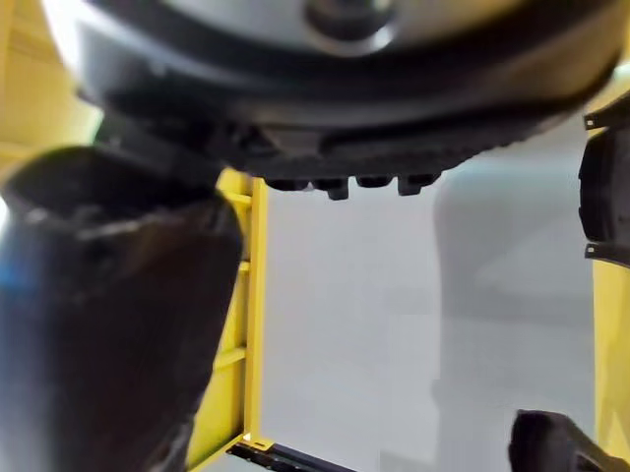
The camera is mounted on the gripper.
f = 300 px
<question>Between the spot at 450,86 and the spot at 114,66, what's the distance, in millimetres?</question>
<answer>47 millimetres.</answer>
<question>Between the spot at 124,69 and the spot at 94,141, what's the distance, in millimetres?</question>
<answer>11 millimetres.</answer>
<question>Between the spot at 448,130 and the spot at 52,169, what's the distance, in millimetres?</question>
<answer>58 millimetres.</answer>
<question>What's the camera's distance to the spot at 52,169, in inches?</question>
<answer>1.5 inches.</answer>
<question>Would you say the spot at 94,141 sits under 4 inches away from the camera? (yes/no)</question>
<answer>Yes.</answer>
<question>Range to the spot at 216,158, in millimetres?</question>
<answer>50 millimetres.</answer>
